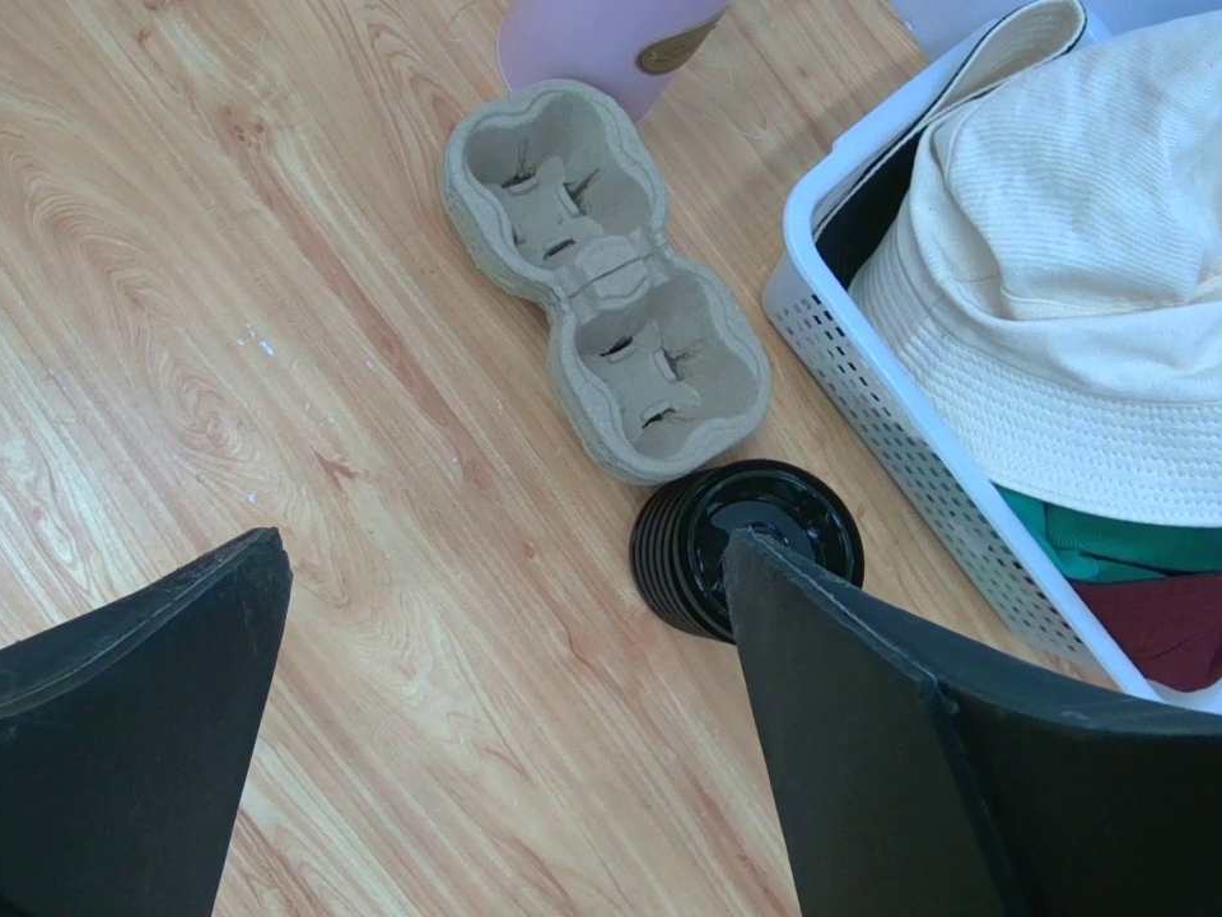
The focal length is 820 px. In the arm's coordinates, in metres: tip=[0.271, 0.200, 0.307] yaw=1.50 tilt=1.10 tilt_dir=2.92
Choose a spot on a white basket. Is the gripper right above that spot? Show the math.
White basket: pixel (1027, 577)
Going straight down, the gripper lands at: (366, 597)
Gap right in the picture: about 0.330 m
Gap up in the picture: about 0.005 m
Picture right, in the arm's axes = (cos(yaw), sin(yaw)) = (cos(1.50), sin(1.50)) = (0.071, 0.997)
Picture up, in the arm's axes = (-sin(yaw), cos(yaw)) = (-0.997, 0.071)
Move = gap right * picture right + gap up * picture up = 0.330 * (0.071, 0.997) + 0.005 * (-0.997, 0.071) = (0.018, 0.329) m
Target = tip + move = (0.271, 0.200) + (0.018, 0.329) = (0.289, 0.529) m
Length of the move = sqrt(0.018^2 + 0.329^2) = 0.329 m
Lined up (within 0.02 m)? 0.329 >= 0.02, so no
